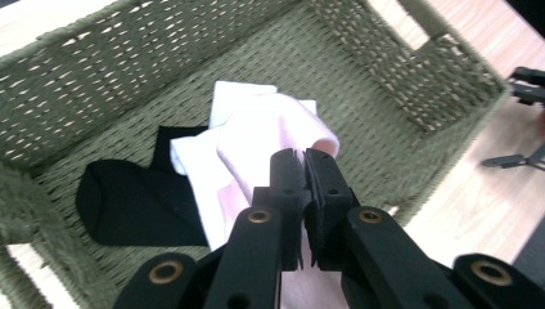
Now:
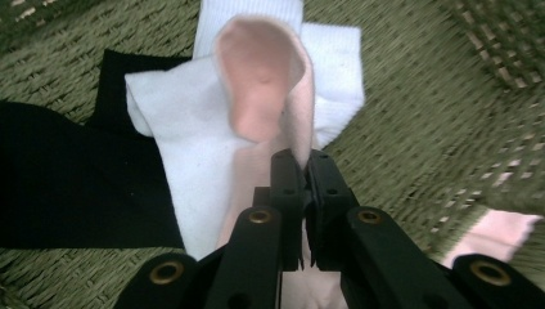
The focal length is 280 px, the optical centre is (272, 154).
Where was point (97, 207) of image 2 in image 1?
[154, 219]
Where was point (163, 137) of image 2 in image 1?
[193, 175]
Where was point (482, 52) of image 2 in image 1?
[405, 107]
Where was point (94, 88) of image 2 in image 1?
[150, 148]
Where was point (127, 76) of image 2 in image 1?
[171, 139]
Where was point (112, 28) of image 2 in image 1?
[161, 112]
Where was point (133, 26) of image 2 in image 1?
[173, 110]
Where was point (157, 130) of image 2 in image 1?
[189, 171]
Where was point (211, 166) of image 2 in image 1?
[222, 190]
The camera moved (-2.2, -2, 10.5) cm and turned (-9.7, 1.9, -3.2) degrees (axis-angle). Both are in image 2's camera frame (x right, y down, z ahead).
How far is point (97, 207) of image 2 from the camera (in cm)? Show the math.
In image 1: (154, 219)
Lens distortion: small
Without the rotation = (154, 219) rotated by (9.7, -1.9, 3.2) degrees = (144, 164)
Disparity in x = 144 - 97 = 47 px
Pixels from centre = 144 - 272 = -128 px
Depth = (focal length × move right - pixels from centre × move ahead) / disparity = (280 × (-2.2) - (-128) × 10.5) / 47 = (-616 - (-1344)) / 47 = 728 / 47 = 15.5 cm
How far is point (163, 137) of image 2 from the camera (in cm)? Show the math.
In image 1: (193, 175)
Lens distortion: small
Without the rotation = (193, 175) rotated by (9.7, -1.9, 3.2) degrees = (183, 123)
Disparity in x = 183 - 163 = 20 px
Pixels from centre = 183 - 272 = -89 px
Depth = (focal length × move right - pixels from centre × move ahead) / disparity = (280 × (-2.2) - (-89) × 10.5) / 20 = (-616 - (-934.5)) / 20 = 318.5 / 20 = 15.9 cm
